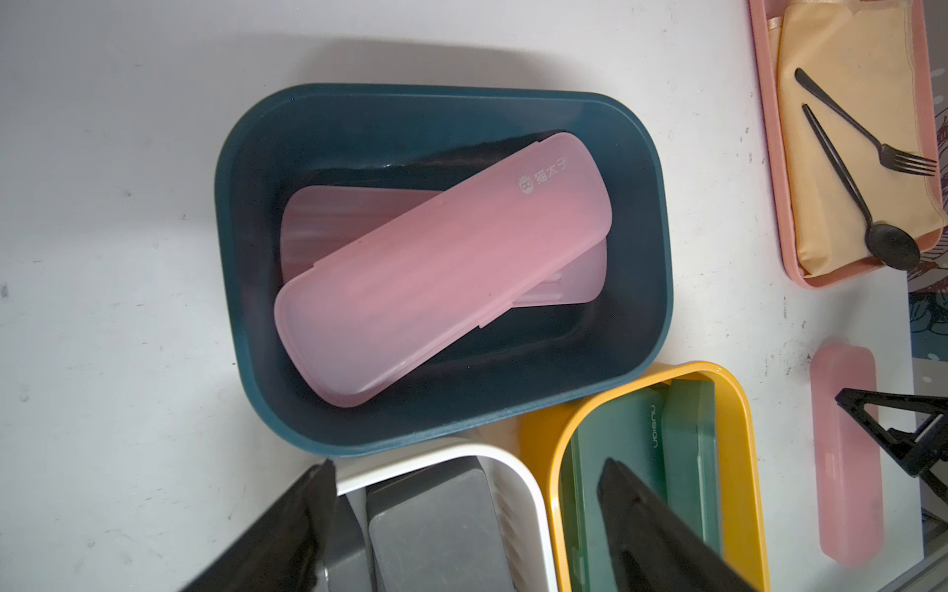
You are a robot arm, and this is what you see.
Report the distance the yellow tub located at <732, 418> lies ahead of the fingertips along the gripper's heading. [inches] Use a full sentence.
For the fingertips to be even with the yellow tub located at <732, 418>, the arm must advance 4.5 in.
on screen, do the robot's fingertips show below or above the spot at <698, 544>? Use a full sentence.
The robot's fingertips appear above the spot at <698, 544> in the shot.
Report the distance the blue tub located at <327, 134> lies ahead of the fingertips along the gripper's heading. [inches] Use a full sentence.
For the fingertips to be even with the blue tub located at <327, 134>, the arm must advance 5.3 in.
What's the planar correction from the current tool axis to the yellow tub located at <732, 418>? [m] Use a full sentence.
Aligning the claw with the yellow tub located at <732, 418> in the end effector's frame takes 0.192 m right and 0.099 m down.
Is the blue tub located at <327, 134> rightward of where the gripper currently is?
No
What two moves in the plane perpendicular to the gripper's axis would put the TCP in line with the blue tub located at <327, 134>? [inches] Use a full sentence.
The alignment correction needed for the blue tub located at <327, 134> in the tool frame is 3.0 in left and 3.0 in up.
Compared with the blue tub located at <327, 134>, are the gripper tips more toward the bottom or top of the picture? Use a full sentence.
The gripper tips are closer to the bottom edge than the blue tub located at <327, 134>.
